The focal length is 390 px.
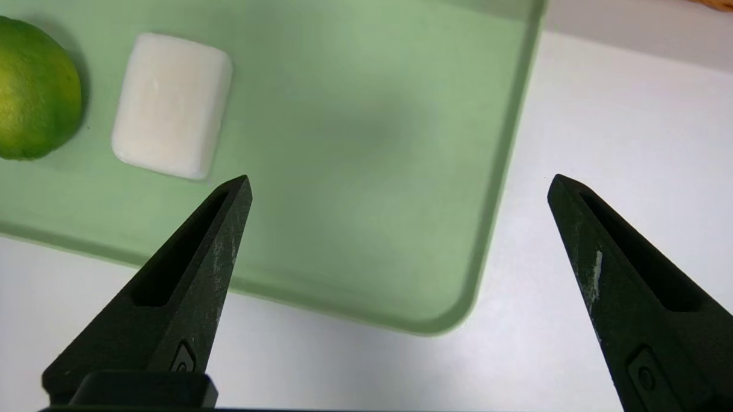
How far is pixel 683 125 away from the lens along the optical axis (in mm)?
270

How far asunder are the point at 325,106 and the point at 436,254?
12.9cm

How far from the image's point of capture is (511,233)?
0.898ft

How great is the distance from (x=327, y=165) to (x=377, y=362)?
5.67 inches

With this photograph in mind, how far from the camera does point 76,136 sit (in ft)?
0.903

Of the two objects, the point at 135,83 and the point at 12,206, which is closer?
the point at 135,83

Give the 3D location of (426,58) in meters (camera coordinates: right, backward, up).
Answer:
(0.041, -0.270, 0.102)

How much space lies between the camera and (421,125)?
27.1 cm

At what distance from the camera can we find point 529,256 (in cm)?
27.4

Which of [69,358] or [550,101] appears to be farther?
[550,101]

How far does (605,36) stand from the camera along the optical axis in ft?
0.885

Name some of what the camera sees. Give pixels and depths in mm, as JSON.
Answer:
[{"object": "bar", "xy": [170, 104], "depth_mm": 246}]

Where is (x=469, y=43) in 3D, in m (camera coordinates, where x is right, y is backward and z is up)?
(0.071, -0.269, 0.113)

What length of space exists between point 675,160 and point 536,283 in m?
0.129

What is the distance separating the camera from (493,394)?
27.7 centimetres

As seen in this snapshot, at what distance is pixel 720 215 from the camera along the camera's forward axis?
27.1 centimetres

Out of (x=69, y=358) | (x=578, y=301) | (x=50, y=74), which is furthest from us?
(x=578, y=301)

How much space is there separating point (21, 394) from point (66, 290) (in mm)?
83
